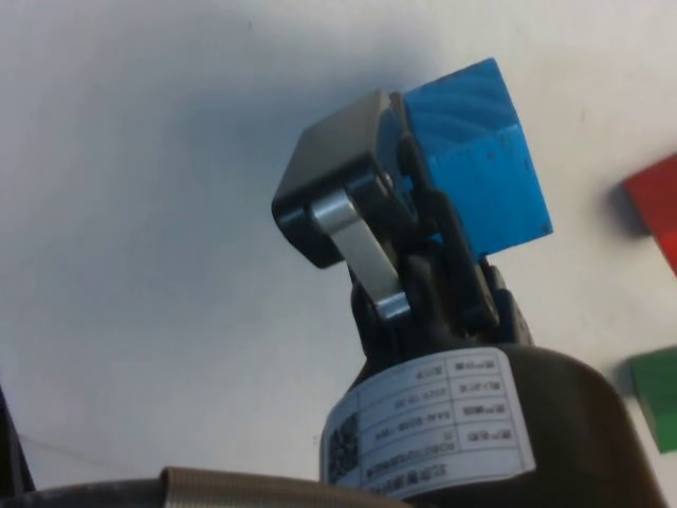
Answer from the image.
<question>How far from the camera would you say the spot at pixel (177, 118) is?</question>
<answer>I'd say 32.0 centimetres.</answer>
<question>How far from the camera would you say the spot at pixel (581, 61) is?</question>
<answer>I'd say 30.2 centimetres.</answer>
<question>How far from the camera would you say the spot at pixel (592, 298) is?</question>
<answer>I'd say 40.6 centimetres.</answer>
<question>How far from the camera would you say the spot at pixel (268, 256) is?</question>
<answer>I'd say 38.1 centimetres.</answer>
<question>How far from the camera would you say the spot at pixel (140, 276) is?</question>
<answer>I'd say 39.2 centimetres.</answer>
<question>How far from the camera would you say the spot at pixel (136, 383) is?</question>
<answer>I'd say 46.2 centimetres.</answer>
